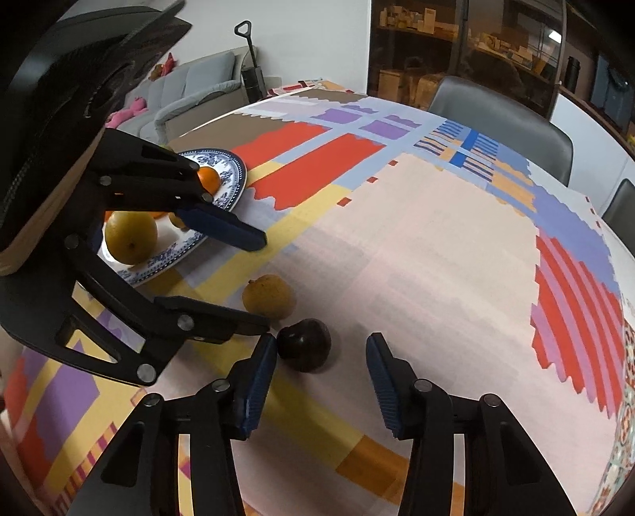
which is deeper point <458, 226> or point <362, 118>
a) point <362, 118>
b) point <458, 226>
a
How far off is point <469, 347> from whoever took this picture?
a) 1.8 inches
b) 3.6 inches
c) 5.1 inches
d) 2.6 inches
c
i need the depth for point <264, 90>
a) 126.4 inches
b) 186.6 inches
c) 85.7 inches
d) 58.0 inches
d
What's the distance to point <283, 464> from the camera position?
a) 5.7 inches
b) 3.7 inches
b
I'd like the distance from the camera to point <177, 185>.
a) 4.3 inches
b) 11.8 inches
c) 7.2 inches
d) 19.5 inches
a
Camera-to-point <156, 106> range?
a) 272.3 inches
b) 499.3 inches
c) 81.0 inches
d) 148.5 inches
c
